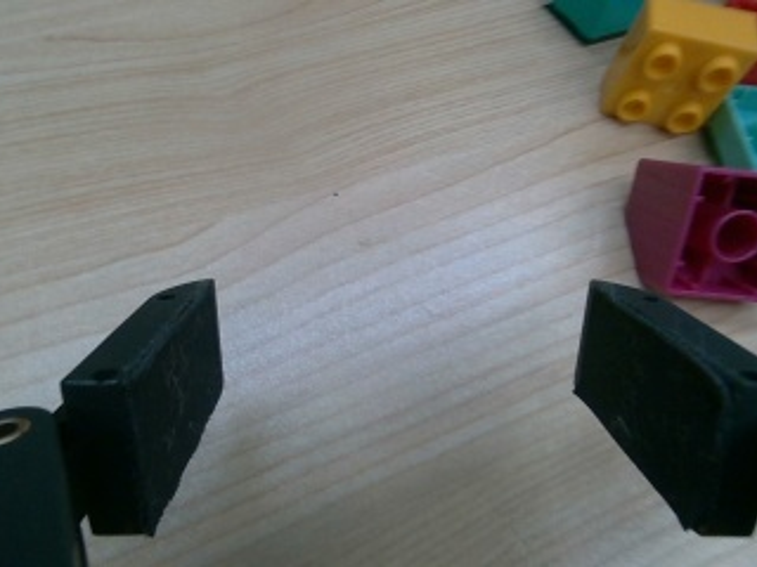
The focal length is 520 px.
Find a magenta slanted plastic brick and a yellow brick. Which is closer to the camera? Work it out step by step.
Magenta slanted plastic brick: pixel (720, 218), depth ~ 12.4 cm
Yellow brick: pixel (694, 46), depth ~ 14.6 cm
Compare the depths: 12.4 < 14.6
Closer: magenta slanted plastic brick
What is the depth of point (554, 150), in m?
0.16
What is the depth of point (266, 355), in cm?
12.4
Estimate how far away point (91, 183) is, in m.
0.15
